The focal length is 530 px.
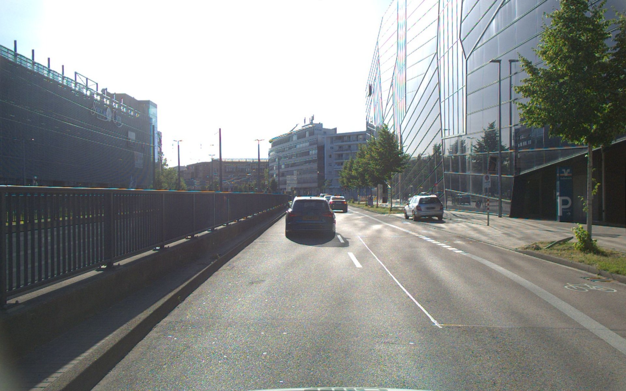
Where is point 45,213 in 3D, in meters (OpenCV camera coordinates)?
(-2.73, 0.20, 5.27)

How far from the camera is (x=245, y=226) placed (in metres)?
19.4

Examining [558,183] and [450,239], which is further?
[558,183]

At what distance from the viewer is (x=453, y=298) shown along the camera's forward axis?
25.6ft

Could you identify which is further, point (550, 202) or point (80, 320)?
point (550, 202)

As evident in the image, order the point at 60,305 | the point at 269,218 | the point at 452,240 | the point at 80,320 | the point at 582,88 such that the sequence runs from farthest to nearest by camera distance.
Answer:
the point at 269,218
the point at 452,240
the point at 582,88
the point at 80,320
the point at 60,305

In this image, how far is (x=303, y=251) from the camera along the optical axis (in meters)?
13.9

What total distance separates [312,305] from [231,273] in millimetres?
3143

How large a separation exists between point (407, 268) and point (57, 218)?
718 cm

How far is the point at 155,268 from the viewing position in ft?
26.7

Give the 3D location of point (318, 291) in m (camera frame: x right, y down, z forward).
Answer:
(0.01, 1.46, 8.16)

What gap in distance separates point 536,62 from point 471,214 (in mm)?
19278

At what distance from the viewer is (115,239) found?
699 centimetres

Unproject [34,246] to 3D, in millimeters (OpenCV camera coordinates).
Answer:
(-2683, 487, 4983)

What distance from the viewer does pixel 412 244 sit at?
16156mm

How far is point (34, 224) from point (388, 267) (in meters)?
7.39

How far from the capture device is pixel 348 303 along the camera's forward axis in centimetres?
750

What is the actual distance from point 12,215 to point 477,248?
12.8m

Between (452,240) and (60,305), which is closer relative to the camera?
(60,305)

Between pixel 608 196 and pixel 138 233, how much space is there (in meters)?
23.0

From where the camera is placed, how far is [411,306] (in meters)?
7.23

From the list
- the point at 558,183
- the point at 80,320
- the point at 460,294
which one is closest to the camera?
the point at 80,320

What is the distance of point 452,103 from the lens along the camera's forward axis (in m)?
41.7
